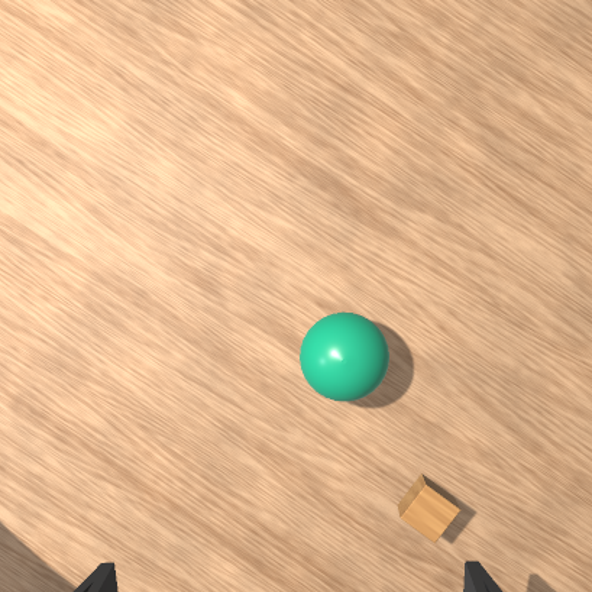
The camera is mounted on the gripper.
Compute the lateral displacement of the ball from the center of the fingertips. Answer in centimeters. 2.3 centimeters right
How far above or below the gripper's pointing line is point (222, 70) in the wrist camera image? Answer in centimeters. 17.1 centimeters up
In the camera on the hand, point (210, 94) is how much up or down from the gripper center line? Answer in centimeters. 15.2 centimeters up
